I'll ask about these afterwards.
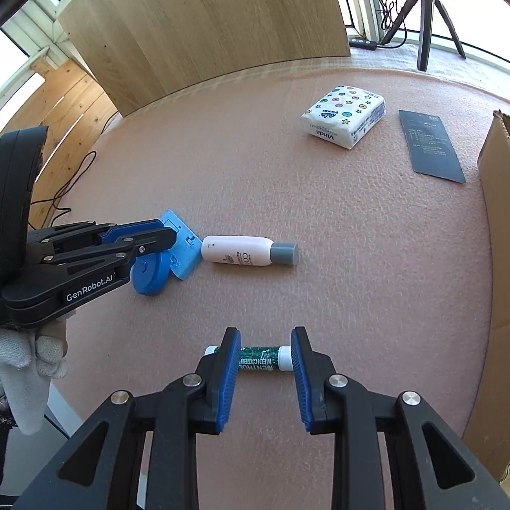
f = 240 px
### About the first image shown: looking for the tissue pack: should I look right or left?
right

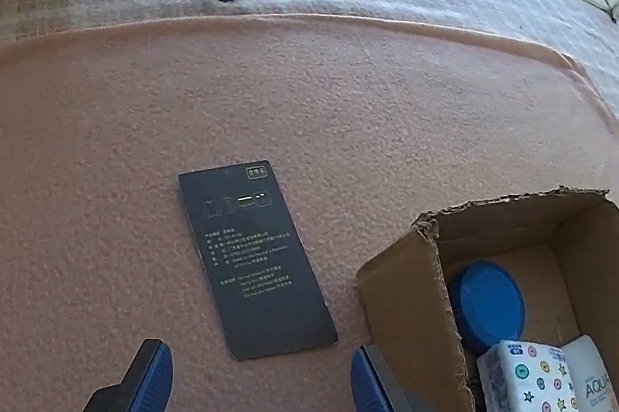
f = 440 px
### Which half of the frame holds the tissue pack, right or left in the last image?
right

